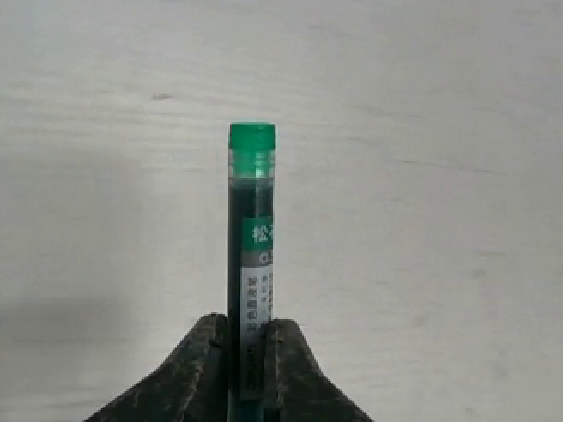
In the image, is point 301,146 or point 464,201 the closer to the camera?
point 301,146

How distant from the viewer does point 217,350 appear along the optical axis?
0.120 m

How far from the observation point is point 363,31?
0.224 m

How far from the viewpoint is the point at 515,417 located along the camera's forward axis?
0.267 m

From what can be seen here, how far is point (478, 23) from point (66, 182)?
0.500 ft

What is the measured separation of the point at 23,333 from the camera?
18.5 cm

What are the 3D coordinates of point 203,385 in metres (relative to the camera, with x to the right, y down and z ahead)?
(-0.012, 0.027, 0.101)

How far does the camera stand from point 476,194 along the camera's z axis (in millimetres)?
249

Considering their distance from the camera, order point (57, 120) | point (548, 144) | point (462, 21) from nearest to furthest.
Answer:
point (57, 120), point (462, 21), point (548, 144)

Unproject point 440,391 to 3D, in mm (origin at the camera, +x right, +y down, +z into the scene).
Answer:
(60, 68, 250)

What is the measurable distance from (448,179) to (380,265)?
4.1cm

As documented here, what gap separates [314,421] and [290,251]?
13.3 cm

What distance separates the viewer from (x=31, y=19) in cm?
18.1

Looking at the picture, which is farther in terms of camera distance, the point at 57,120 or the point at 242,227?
the point at 57,120

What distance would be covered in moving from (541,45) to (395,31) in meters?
0.065

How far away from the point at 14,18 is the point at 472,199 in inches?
6.43

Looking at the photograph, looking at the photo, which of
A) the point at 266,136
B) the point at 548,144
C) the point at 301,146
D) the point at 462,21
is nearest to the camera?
the point at 266,136

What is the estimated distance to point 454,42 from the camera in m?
0.239

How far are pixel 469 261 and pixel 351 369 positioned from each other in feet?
0.201

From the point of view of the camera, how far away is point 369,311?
0.766ft

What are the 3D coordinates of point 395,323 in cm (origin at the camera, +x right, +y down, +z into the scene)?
(4.1, 4.0, 23.8)

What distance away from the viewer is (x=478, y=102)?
9.68 inches

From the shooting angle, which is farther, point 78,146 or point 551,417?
point 551,417
